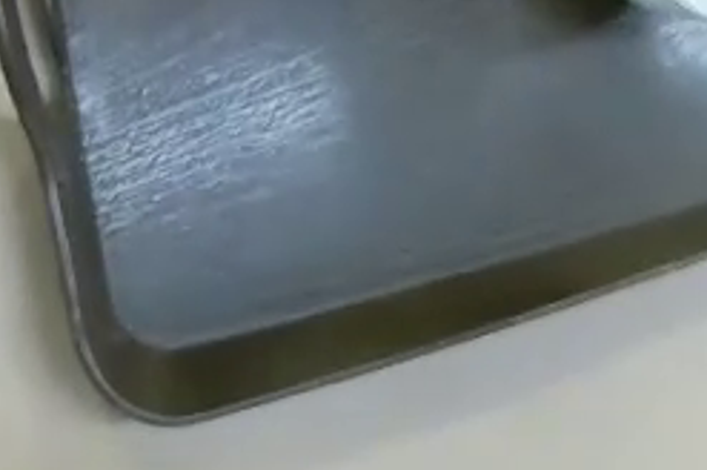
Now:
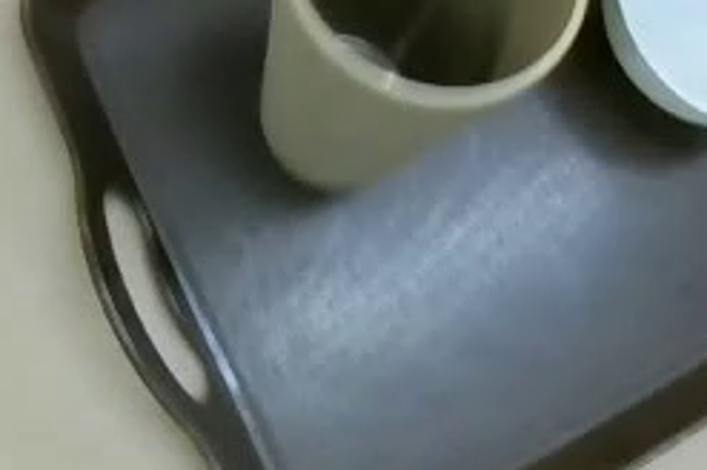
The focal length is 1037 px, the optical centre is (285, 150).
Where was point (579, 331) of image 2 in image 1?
[460, 170]
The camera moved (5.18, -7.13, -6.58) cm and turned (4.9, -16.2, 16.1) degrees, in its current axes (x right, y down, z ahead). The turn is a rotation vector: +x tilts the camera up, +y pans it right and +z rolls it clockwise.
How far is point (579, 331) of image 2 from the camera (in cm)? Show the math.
In image 1: (460, 170)
Lens distortion: too large to triangulate
Depth by eye: about 42.5 cm
